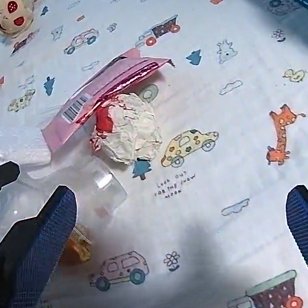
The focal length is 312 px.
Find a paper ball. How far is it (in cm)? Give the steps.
Position in the image: (129, 133)
Edge pixels: (119, 95), (129, 165)
Span in the image = √((129 - 119)² + (165 - 95)²) = 71 px
True span ≈ 5.7 cm
Depth = focal length · true span / span in the image = 312 · 5.7 / 71 = 25.0 cm
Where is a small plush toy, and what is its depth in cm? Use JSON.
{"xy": [10, 11], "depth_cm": 42.3}
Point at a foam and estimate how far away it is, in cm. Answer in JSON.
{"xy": [23, 148], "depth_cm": 25.1}
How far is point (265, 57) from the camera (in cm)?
27.3
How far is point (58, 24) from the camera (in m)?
0.433
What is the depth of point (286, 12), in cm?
29.2
